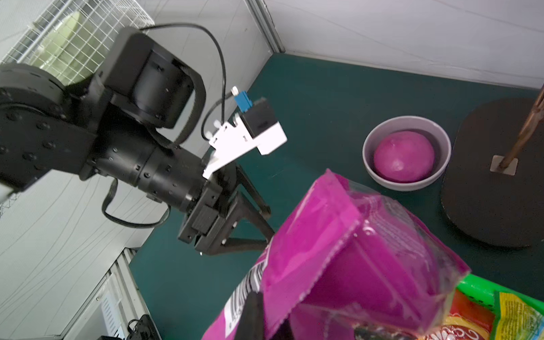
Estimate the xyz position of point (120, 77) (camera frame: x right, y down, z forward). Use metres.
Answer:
(-0.117, -0.066, 0.170)

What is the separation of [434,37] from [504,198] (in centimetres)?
27.3

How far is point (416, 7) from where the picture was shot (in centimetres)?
41.1

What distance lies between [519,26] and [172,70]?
474 mm

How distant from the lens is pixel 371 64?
21.99 inches

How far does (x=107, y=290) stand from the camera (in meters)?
0.59

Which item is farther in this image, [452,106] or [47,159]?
[452,106]

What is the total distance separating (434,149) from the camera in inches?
14.13

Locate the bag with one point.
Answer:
(348,260)

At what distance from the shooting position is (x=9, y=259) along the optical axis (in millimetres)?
457

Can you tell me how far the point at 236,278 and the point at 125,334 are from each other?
0.32 m

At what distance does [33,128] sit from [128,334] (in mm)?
547

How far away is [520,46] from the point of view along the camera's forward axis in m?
0.37

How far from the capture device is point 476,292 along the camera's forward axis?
0.24m

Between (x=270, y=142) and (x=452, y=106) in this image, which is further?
(x=452, y=106)

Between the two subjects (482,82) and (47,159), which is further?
(482,82)

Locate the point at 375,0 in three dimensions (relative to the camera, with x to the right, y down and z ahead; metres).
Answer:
(0.189, -0.292, 0.445)

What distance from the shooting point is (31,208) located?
0.45 m
